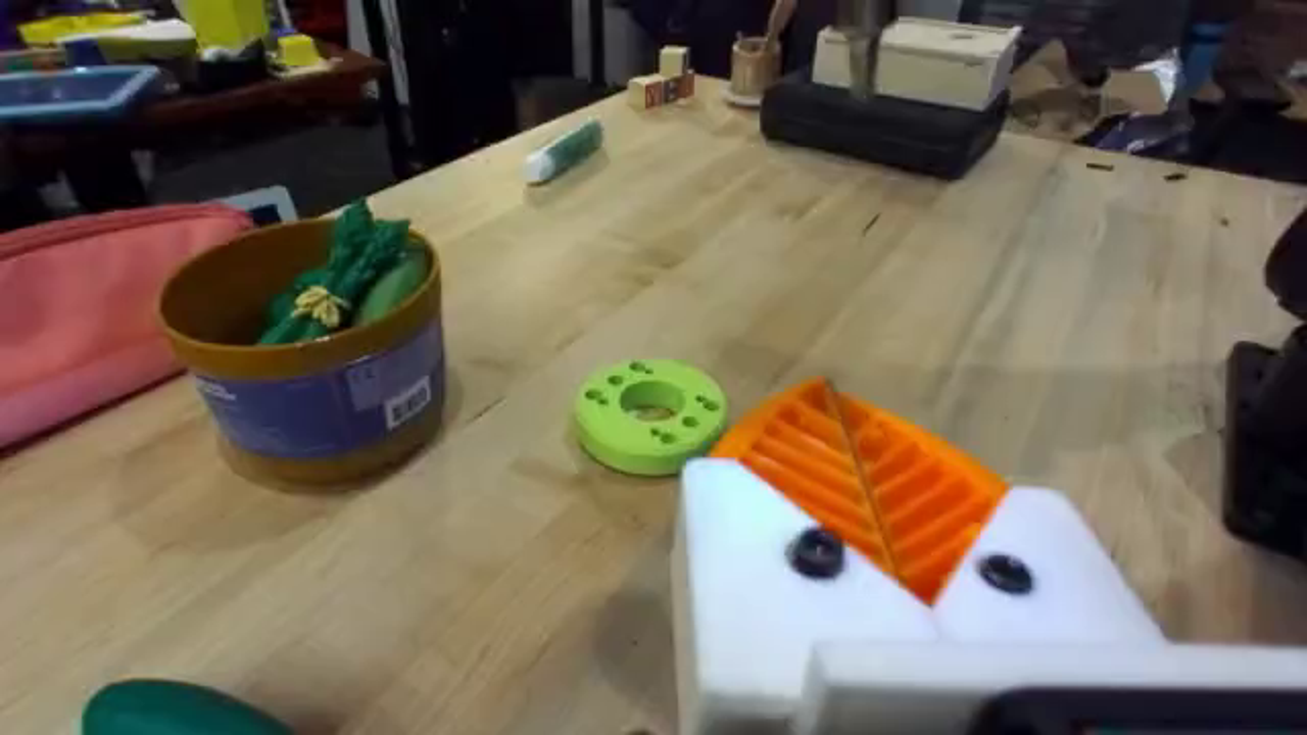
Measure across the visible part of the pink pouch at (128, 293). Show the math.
True span ≈ 11.1 cm
Opposite edges: (118, 212), (141, 388)
Span in pixels = √((141 − 118)² + (388 − 212)²) = 177 px
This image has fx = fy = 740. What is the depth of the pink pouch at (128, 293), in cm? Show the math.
Distance from the camera = focal length × true span ÷ span in pixels = 740 × 11.1 ÷ 177 = 46.4 cm
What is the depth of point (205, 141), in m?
3.299
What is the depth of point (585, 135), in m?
0.794
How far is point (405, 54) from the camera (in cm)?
258.9
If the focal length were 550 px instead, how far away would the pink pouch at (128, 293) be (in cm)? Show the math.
Distance from the camera = focal length × true span ÷ span in pixels = 550 × 11.1 ÷ 177 = 34.5 cm
